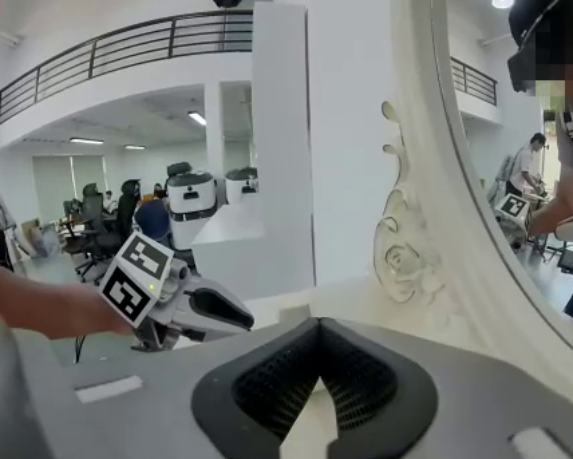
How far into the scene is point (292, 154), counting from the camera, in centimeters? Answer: 92.5 centimeters.
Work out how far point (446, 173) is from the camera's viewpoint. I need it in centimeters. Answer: 16.2 centimeters.
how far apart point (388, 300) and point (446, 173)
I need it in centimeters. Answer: 22.5 centimeters.
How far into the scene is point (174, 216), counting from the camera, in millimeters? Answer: 2289 millimeters.
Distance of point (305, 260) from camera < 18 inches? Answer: No.
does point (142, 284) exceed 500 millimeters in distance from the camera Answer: No.
